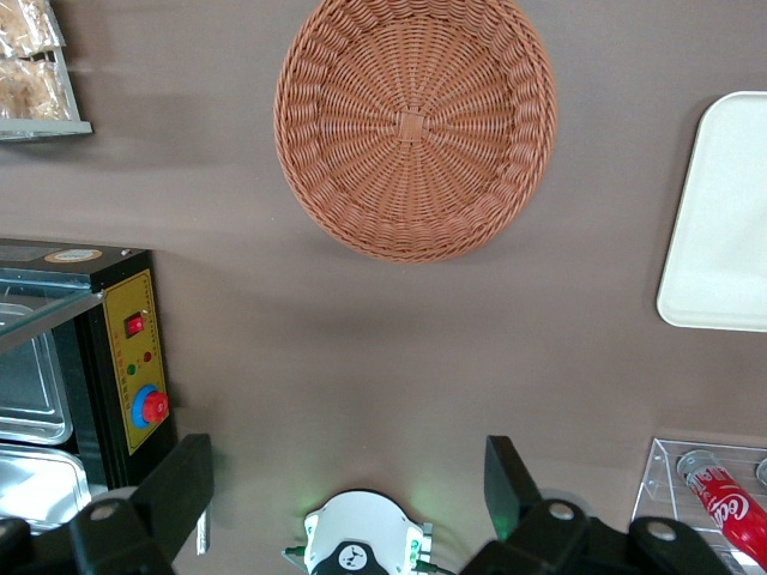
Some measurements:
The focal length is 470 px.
What lateral and vertical jog brings the TCP onto the line toward the basket at pixel (415, 129)? Answer in a sentence. Answer: Adjust 4.7 centimeters to the right and 17.5 centimeters up.
